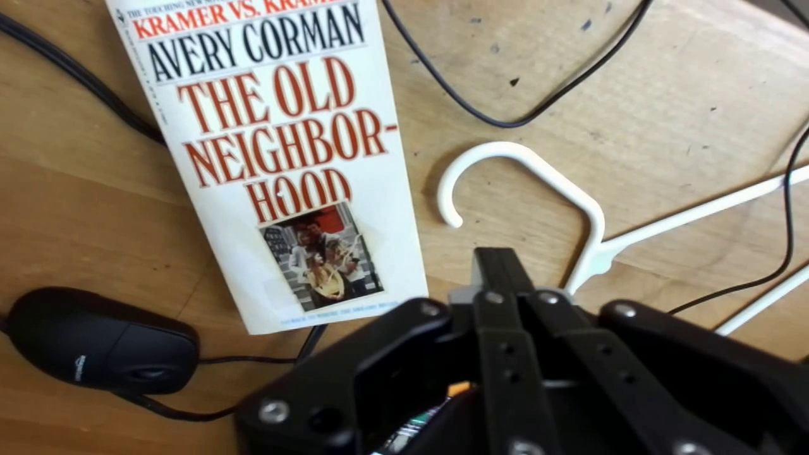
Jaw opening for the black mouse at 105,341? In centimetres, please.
5.2 cm
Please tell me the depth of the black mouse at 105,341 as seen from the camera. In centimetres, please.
26.3 cm
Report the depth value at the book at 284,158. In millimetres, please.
219 mm
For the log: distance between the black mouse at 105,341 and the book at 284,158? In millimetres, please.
155 mm
